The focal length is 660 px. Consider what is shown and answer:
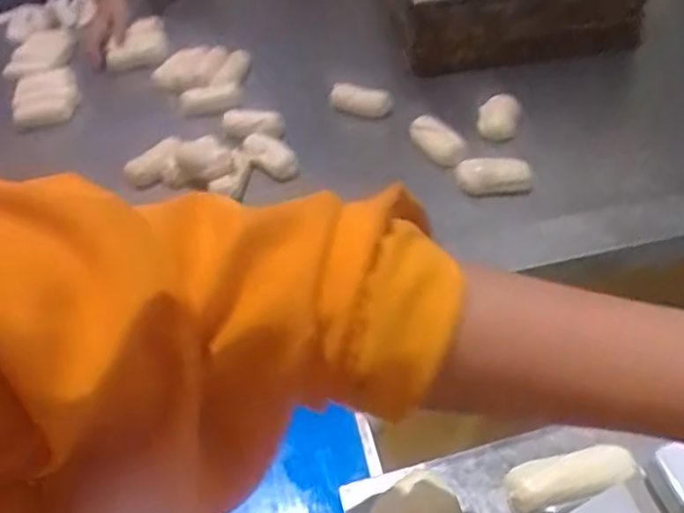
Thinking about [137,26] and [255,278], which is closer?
[255,278]

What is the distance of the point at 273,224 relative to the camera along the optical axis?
26.6cm

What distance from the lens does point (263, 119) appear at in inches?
36.70

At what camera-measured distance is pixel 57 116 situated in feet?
4.09

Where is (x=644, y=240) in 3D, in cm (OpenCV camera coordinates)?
(32.8, -1.8, 71.9)

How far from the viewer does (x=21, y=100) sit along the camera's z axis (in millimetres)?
1250

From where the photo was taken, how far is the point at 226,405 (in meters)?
0.29

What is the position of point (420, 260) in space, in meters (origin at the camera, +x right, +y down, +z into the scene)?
(0.031, 0.002, 0.266)

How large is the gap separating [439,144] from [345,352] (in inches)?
24.64

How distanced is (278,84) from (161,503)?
0.90 m

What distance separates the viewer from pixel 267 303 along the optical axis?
0.851ft

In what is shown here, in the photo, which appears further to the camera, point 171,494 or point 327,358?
point 171,494

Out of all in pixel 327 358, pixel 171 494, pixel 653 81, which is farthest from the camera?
pixel 653 81

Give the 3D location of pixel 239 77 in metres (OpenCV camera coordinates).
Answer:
(-0.165, -0.289, 1.066)

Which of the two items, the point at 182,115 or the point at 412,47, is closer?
the point at 412,47

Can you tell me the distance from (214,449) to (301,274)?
9.8 cm

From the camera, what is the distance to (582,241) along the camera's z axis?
0.74 m

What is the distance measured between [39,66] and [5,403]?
1193 mm

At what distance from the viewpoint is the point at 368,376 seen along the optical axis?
0.799 feet

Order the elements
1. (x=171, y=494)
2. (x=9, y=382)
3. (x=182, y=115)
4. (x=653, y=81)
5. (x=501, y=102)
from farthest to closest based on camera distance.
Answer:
(x=182, y=115), (x=653, y=81), (x=501, y=102), (x=171, y=494), (x=9, y=382)

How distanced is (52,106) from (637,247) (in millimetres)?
1041

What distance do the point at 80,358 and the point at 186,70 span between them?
996mm

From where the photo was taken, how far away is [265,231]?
0.871 ft
